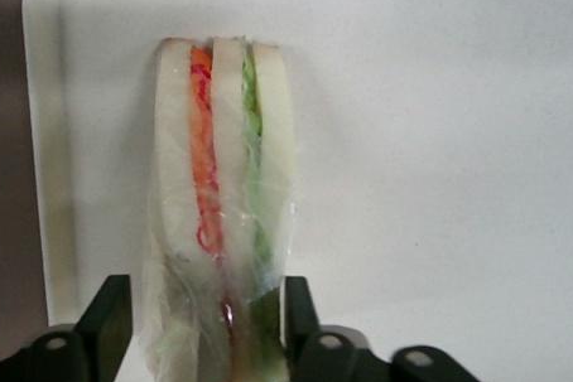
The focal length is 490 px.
Prompt: Relative to the gripper's current aim, how far over and up or down is the tray seen at (443,109) in cm?
Response: 10 centimetres to the right and 6 centimetres up

Prompt: Give the two-axis move, ignoring depth, that centers the gripper on the sandwich seen at (220,211). Measure in cm.
Response: 0 centimetres to the right and 3 centimetres up

Prompt: How much approach distance remains between the fingertips and the tray seen at (443,109) in cm?
Response: 6 centimetres

Prompt: What's the depth to the sandwich seen at (220,211) in cm?
Response: 15 centimetres

